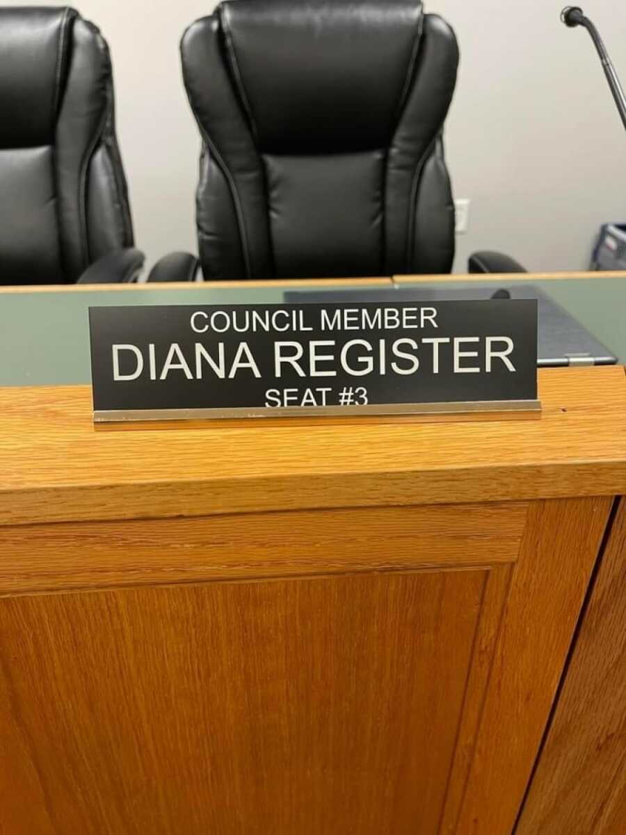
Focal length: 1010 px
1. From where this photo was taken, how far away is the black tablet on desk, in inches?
30
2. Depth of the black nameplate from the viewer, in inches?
22
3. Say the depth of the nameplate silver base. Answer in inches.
23
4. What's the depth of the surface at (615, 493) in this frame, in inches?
22
